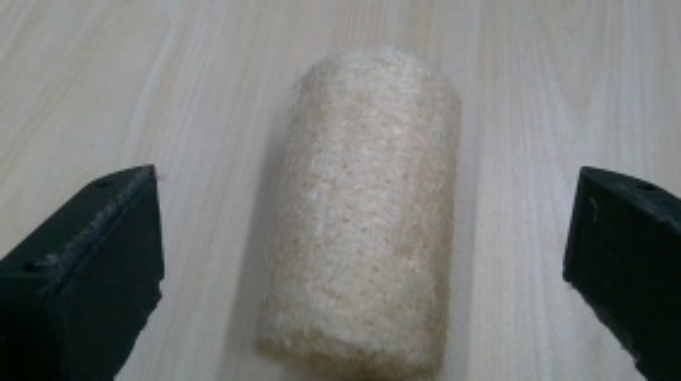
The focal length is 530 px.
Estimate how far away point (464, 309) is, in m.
0.159
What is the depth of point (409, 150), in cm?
13.1
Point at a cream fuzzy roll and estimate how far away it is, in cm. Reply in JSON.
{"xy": [351, 319], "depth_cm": 11.1}
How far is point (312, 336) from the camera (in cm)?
11.3
